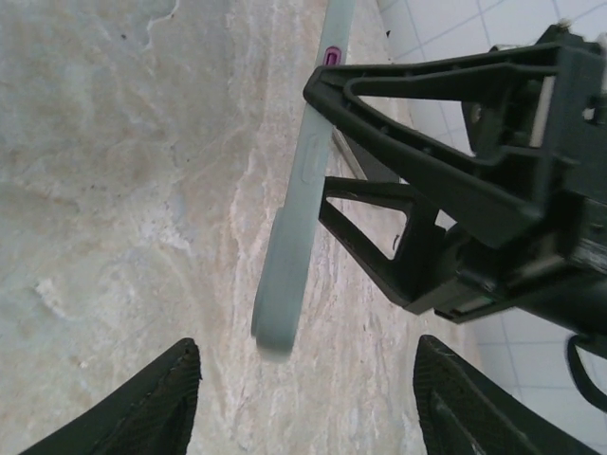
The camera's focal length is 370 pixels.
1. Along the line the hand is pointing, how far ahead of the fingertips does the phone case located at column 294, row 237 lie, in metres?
0.027
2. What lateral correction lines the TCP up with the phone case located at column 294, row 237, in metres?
0.004 left
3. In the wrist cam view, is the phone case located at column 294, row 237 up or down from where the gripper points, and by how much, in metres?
0.020 up
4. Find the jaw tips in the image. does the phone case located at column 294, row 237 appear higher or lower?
higher
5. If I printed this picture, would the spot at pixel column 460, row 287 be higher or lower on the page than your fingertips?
higher
